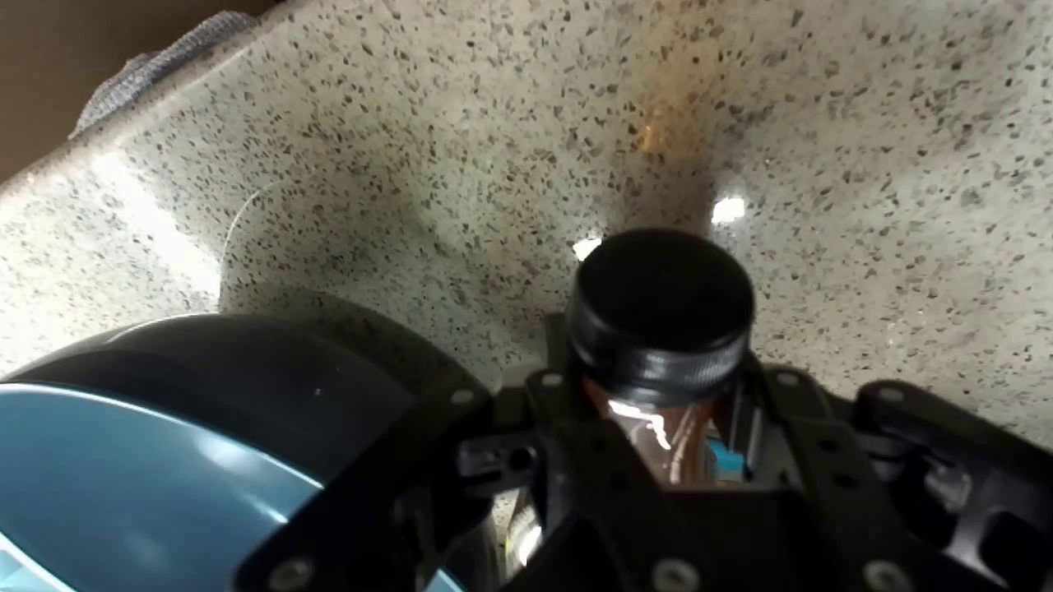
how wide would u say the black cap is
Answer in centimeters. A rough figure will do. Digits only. 4
